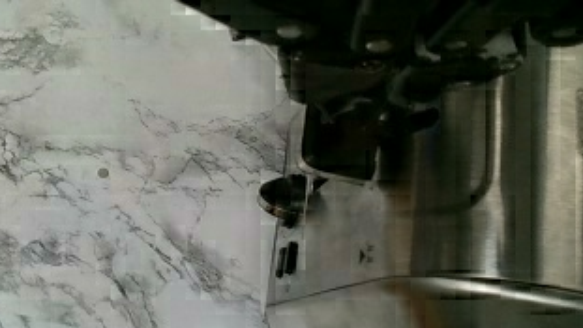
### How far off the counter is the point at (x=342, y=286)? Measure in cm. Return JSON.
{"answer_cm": 12.2}

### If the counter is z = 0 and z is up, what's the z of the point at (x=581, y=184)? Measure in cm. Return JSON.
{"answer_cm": 18.7}

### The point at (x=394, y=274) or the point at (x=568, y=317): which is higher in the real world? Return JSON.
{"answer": "point at (x=568, y=317)"}

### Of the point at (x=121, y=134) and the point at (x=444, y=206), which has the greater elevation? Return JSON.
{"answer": "point at (x=444, y=206)"}

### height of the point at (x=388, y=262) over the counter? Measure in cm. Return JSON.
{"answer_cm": 15.3}

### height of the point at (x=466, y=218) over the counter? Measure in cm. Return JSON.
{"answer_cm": 17.4}

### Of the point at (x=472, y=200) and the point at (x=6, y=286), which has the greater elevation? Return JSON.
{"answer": "point at (x=472, y=200)"}

